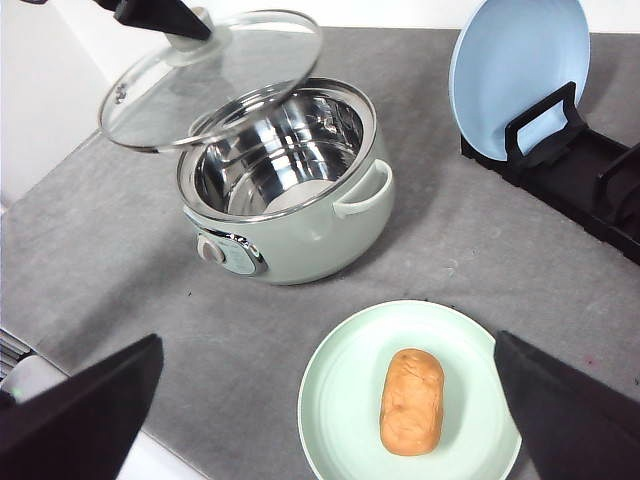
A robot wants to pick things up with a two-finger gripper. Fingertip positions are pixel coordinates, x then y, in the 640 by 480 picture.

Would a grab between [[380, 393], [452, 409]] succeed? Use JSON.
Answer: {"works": true}

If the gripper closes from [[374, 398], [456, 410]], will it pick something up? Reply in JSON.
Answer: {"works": true}

